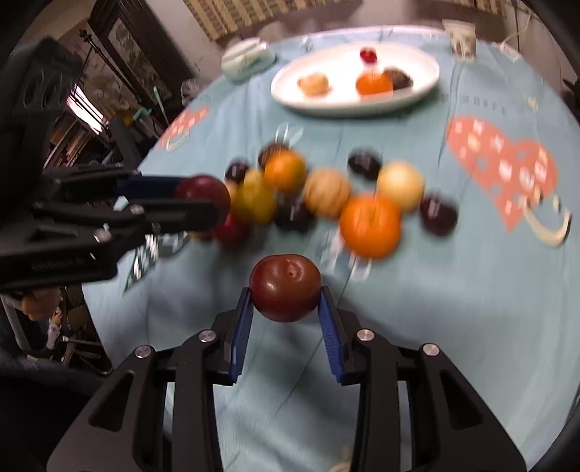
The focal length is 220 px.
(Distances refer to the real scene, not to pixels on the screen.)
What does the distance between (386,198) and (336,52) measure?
357 mm

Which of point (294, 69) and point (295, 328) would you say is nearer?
point (295, 328)

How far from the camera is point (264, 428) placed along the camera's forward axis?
120 millimetres

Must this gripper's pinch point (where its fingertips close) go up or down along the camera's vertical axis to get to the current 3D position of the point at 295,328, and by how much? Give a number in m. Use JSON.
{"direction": "down", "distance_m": 0.030}

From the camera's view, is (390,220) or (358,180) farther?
(358,180)

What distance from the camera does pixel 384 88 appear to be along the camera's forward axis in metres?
0.193

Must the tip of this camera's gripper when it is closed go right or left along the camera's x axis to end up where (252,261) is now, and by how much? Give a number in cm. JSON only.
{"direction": "left", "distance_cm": 3.2}

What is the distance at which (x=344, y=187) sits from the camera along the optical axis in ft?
0.521

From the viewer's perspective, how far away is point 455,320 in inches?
4.38

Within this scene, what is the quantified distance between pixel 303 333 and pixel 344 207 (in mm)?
97

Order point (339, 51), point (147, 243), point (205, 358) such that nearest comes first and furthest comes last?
point (205, 358)
point (147, 243)
point (339, 51)

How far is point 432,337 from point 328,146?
200 millimetres

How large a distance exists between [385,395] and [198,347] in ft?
0.210

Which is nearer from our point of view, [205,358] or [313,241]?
[205,358]

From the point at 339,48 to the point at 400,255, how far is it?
1.304 feet

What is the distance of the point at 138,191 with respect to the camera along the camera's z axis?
4.94 inches

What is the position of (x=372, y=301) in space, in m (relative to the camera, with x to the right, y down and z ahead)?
(0.059, 0.044, 0.142)

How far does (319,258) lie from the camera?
172mm

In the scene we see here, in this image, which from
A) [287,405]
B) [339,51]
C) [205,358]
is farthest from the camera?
[339,51]

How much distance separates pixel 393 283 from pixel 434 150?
5.39 inches

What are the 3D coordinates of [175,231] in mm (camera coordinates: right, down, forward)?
(-57, -3, 103)

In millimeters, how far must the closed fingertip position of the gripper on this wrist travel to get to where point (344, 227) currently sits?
60

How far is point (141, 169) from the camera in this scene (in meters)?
0.417

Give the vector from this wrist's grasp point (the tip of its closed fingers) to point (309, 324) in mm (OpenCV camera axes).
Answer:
(15, 26, 22)

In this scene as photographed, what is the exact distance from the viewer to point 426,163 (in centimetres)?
16.8

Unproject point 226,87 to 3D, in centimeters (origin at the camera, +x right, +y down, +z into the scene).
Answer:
(-15.3, -37.7, 45.4)

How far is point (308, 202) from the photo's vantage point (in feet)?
0.558
